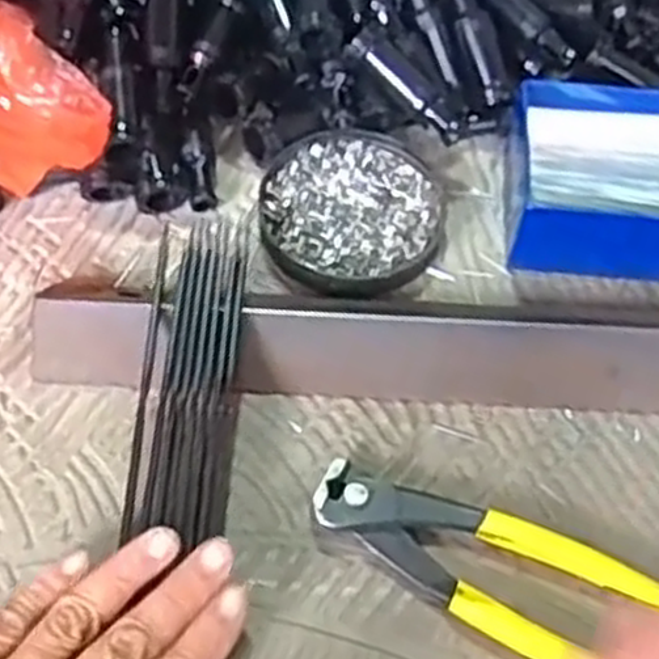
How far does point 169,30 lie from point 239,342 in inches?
6.24

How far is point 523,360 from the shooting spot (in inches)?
16.02

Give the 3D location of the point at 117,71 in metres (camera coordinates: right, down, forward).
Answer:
(-0.097, -0.118, 0.449)

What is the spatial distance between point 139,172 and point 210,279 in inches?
3.06

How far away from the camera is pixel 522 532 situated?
0.379 meters

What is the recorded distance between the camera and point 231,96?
0.460 metres

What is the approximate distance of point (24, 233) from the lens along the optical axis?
1.493 ft

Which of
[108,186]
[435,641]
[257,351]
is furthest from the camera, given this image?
[108,186]

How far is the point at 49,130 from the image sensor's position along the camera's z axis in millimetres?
378

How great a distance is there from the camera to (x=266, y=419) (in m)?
0.411

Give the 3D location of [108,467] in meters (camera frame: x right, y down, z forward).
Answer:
(-0.088, 0.055, 0.397)

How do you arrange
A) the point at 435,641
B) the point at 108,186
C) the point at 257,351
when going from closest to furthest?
the point at 435,641, the point at 257,351, the point at 108,186

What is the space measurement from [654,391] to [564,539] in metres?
0.080

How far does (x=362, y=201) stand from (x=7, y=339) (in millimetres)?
171

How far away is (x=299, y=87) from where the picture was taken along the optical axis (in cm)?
47.5

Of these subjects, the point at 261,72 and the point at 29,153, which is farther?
the point at 261,72

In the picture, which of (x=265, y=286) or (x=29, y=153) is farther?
(x=265, y=286)

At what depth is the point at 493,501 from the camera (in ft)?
1.309

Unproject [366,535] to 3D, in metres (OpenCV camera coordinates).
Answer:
(0.014, 0.077, 0.380)

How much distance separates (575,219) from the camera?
43.4 cm

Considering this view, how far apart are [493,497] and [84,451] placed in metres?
0.164

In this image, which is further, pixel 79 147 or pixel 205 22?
pixel 205 22
